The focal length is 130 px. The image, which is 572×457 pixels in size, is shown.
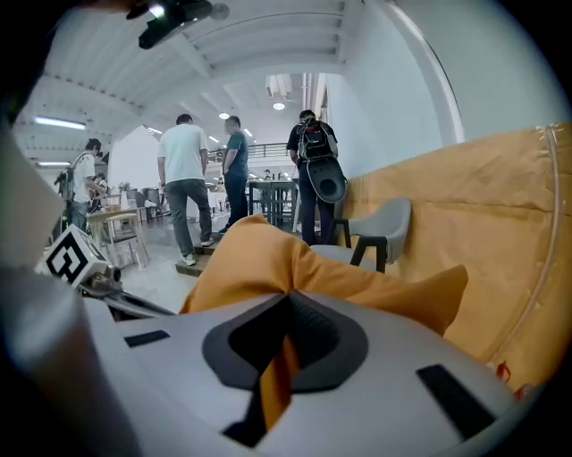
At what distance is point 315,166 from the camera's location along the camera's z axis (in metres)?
1.215

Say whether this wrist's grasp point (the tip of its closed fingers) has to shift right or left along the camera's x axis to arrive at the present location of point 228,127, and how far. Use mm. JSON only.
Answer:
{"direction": "left", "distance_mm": 833}

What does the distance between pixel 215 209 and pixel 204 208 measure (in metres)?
2.039

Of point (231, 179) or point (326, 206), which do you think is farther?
point (231, 179)

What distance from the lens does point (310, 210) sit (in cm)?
135.3

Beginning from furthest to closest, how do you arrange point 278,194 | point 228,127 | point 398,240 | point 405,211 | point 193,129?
1. point 278,194
2. point 228,127
3. point 193,129
4. point 405,211
5. point 398,240

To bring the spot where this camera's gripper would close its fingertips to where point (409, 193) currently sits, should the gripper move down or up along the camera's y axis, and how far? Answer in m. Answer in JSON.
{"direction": "up", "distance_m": 0.217}

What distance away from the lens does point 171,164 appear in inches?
39.99

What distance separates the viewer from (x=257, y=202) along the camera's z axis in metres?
2.304

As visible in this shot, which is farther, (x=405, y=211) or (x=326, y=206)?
(x=326, y=206)

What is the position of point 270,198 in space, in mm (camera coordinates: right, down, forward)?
(-269, -450, 2261)

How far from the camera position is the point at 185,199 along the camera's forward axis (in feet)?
3.906

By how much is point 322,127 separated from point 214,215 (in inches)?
124.70

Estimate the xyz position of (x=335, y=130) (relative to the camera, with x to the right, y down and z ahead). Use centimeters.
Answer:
(85.2, -162.3, 196.2)

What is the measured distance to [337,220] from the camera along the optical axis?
0.928m

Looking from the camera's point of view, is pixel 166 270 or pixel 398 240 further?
pixel 166 270

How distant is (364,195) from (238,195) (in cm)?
159.0

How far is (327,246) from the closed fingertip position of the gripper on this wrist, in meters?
0.855

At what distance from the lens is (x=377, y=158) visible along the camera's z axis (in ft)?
2.854

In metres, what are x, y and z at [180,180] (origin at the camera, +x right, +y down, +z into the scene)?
(-1.027, -0.428, 1.071)

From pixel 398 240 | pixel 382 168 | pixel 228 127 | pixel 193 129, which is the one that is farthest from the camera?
pixel 228 127

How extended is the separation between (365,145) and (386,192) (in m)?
0.619

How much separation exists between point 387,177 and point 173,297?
1.903 metres

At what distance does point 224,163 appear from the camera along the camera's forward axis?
1.657 meters

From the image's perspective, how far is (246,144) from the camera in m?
1.727

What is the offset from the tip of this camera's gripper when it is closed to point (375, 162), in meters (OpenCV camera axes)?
(0.727, -0.558, 0.798)

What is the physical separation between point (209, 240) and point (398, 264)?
1.901 m
